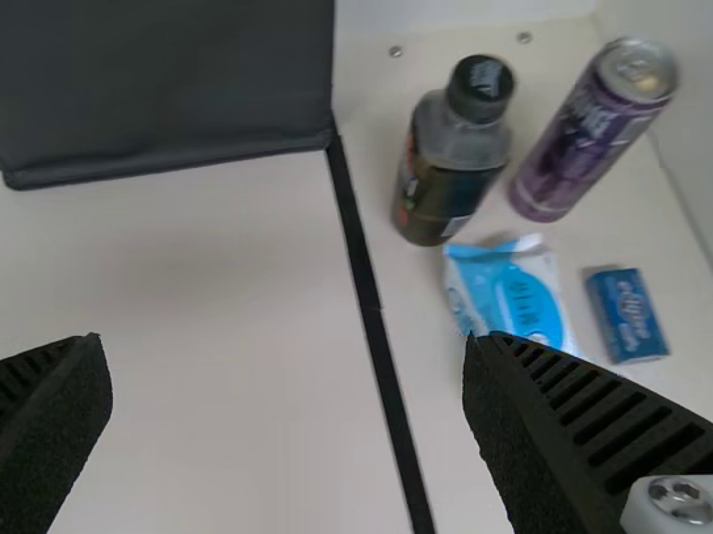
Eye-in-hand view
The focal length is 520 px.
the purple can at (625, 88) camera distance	329 mm
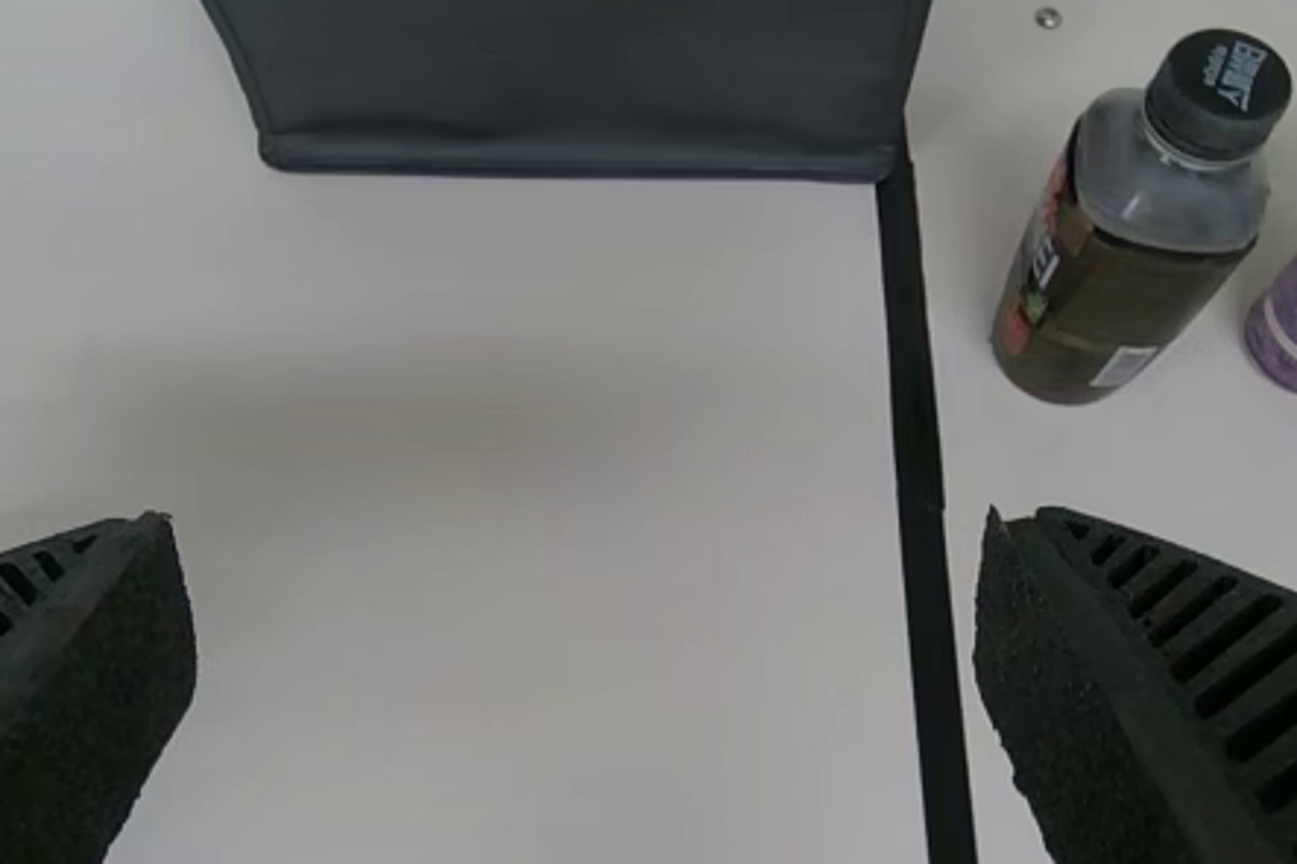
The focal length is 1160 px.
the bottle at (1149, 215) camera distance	384 mm
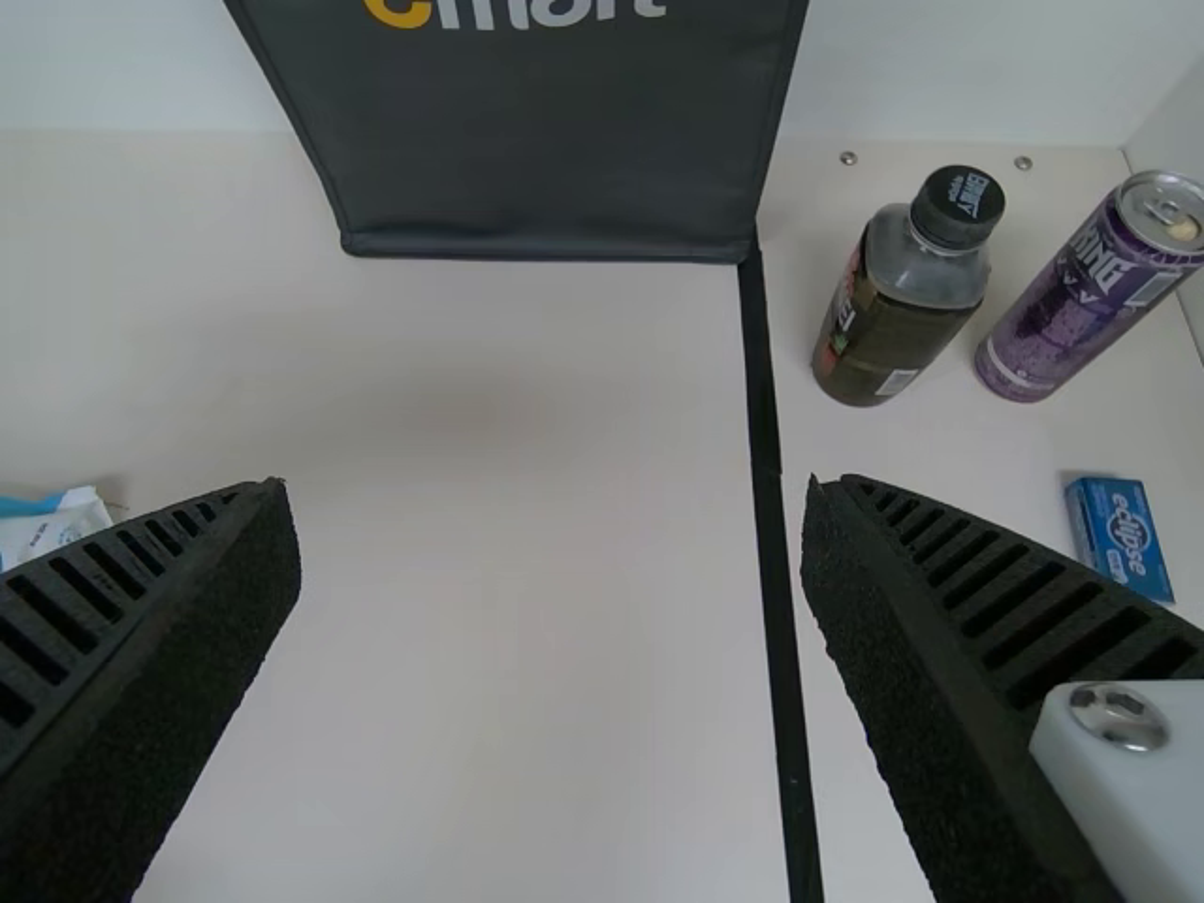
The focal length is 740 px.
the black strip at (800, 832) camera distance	387 mm
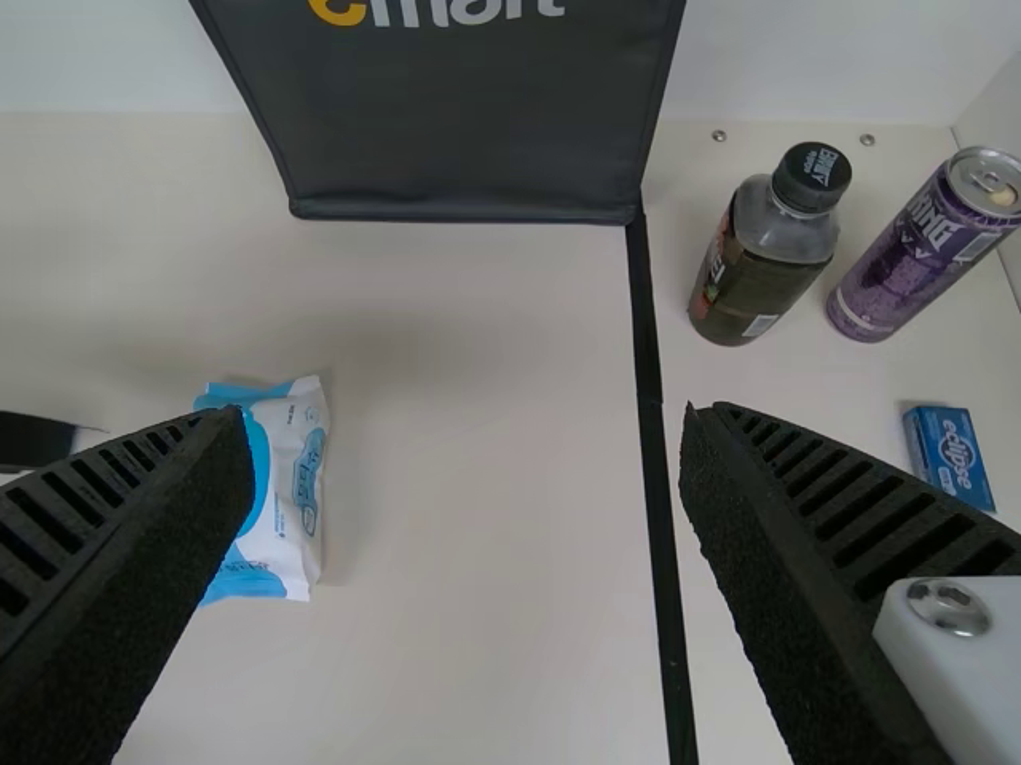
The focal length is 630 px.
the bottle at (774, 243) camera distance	384 mm
